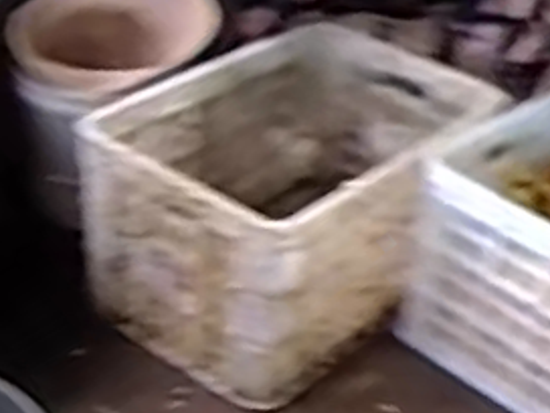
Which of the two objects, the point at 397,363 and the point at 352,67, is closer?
the point at 397,363

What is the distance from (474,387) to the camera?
162.7 cm

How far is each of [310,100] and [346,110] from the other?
0.061 meters

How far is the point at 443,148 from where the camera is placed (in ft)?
5.068

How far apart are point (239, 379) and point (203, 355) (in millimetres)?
61

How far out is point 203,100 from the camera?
174.9 cm

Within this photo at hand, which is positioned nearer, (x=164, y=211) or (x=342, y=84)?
(x=164, y=211)

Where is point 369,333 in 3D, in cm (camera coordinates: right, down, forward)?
(13.3, 17.8, 168.2)

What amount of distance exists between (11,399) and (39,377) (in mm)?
549

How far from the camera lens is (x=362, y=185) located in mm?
1477

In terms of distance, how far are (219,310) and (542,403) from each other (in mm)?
438

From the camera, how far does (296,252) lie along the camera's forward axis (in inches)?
55.83

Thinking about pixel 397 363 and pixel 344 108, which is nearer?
pixel 397 363

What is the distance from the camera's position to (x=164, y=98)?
166.1 cm

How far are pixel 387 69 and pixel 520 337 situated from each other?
51.6 cm

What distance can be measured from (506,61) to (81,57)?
644 millimetres

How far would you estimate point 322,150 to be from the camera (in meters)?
1.970

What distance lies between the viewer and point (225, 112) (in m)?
1.801

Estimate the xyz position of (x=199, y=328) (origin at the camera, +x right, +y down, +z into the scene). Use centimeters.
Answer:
(-9.9, 16.0, 156.0)

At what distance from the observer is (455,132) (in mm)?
1603

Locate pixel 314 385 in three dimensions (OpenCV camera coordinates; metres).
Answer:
(0.052, 0.238, 1.584)
